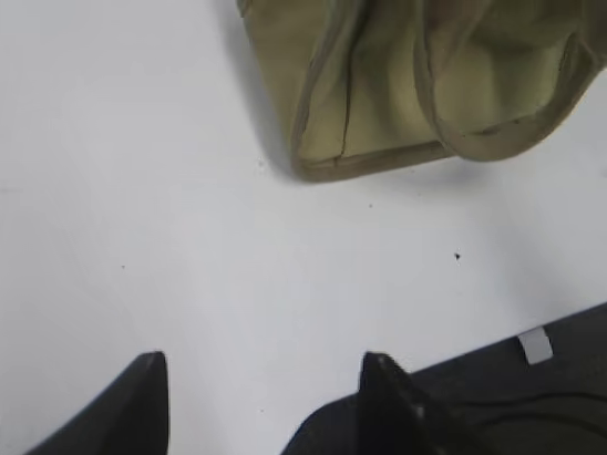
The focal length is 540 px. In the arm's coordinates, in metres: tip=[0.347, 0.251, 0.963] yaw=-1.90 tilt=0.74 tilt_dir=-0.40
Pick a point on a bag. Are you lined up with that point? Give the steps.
Bag: pixel (381, 85)
Going straight down, the gripper lands at: (235, 440)
Error right in the image ≈ 0.092 m
Error up in the image ≈ 0.222 m
Image right, in the arm's axes = (cos(yaw), sin(yaw)) = (cos(-1.90), sin(-1.90)) = (-0.323, -0.946)
Image up, in the arm's axes = (-sin(yaw), cos(yaw)) = (0.946, -0.323)
Move = error right × image right + error up × image up = 0.092 × (-0.323, -0.946) + 0.222 × (0.946, -0.323) = (0.180, -0.159) m
Target = tip + move = (0.347, 0.251) + (0.180, -0.159) = (0.527, 0.092) m
Distance to move = √(0.180² + (-0.159)²) = 0.240 m
Lined up (within 0.02 m)? 0.240 ≥ 0.02, so no
